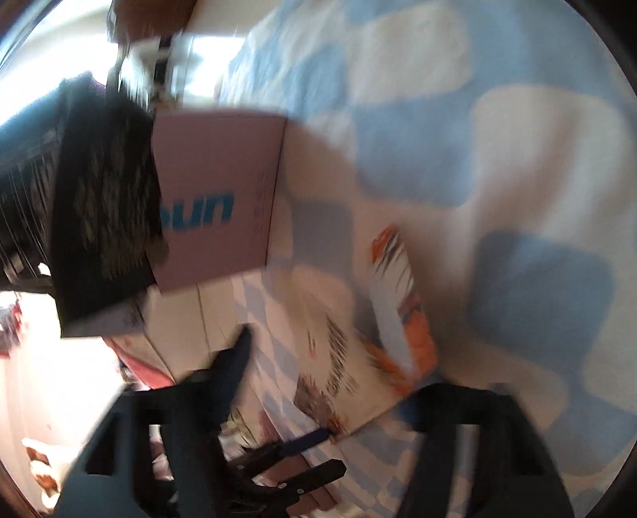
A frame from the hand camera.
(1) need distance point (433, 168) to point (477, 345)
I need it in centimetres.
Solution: 7.7 cm
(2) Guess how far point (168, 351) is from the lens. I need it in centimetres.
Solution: 90.6 cm
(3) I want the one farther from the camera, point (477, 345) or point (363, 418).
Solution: point (363, 418)
